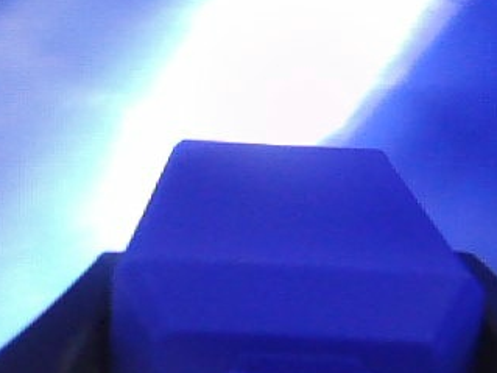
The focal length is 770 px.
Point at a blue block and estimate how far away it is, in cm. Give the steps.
Pixel: (296, 314)
Edges: (112, 328), (475, 334)
Span in pixels = √((475 − 112)² + (334 − 328)²) = 363 px
True span ≈ 4.3 cm
Distance from the camera = focal length × true span / span in pixels = 770 × 4.3 / 363 = 9.1 cm
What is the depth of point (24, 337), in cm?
9.0
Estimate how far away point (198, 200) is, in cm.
11.2
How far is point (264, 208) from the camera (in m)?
0.110
